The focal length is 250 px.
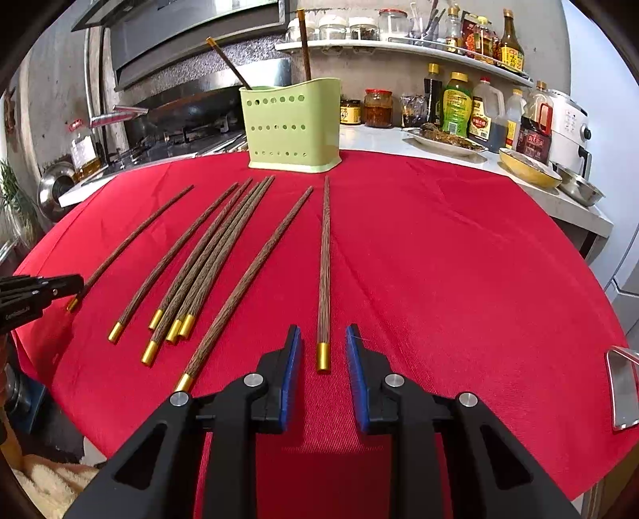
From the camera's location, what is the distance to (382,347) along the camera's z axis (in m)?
0.13

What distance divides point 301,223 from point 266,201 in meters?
0.07

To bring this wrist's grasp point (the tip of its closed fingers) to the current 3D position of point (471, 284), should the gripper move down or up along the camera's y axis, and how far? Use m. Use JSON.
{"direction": "up", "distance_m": 0.028}

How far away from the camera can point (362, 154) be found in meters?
0.39

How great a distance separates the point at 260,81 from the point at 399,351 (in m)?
0.95

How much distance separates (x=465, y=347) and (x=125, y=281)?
0.27m

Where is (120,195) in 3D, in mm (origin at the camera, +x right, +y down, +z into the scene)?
(-405, -155, 351)

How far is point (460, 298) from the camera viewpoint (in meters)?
0.15

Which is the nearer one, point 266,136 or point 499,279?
point 499,279

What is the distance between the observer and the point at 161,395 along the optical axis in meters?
0.10

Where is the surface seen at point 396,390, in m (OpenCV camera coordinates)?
(0.023, 0.037, 0.069)

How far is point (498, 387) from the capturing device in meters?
0.10

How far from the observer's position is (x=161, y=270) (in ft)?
0.59

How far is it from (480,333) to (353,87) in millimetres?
838

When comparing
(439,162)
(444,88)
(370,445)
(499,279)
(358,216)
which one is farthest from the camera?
(444,88)

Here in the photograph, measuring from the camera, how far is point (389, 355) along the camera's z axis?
0.410 feet

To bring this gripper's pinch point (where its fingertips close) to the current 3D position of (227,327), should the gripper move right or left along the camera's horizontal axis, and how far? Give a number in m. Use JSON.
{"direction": "left", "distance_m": 0.059}

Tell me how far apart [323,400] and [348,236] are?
0.14 meters

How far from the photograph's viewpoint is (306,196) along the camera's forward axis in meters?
0.26

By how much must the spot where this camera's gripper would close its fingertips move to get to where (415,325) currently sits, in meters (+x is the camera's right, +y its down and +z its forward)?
(0.055, -0.005, 0.009)

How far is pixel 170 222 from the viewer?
0.795 feet

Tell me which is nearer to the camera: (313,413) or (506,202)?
(313,413)

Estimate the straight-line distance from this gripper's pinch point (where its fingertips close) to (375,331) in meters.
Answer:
0.03

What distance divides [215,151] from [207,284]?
48.9cm

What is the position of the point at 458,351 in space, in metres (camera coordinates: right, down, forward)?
(0.079, 0.045, 0.122)

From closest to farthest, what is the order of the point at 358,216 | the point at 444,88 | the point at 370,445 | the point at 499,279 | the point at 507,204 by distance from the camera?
the point at 370,445, the point at 499,279, the point at 358,216, the point at 507,204, the point at 444,88
